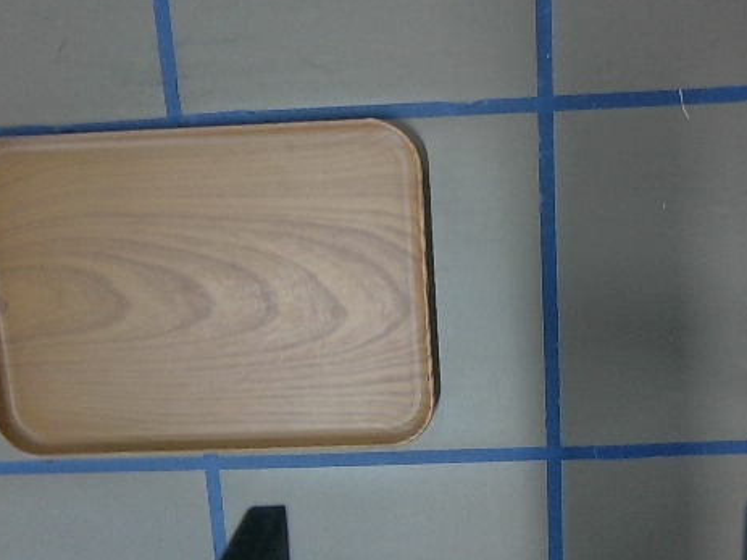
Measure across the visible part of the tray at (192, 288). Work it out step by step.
True size: about 22.2 cm
Edge pixels: (189, 130), (205, 449)
Apparent size = sqrt((205 - 189)^2 + (449 - 130)^2) = 319 px
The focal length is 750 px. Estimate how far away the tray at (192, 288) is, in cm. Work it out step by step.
Depth = focal length * true size / apparent size = 750 * 22.2 / 319 = 52.2 cm
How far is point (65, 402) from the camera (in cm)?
52.5
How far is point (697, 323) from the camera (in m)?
0.501
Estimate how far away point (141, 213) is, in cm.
50.0
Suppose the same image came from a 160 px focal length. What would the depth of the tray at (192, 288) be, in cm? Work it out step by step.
Depth = focal length * true size / apparent size = 160 * 22.2 / 319 = 11.1 cm
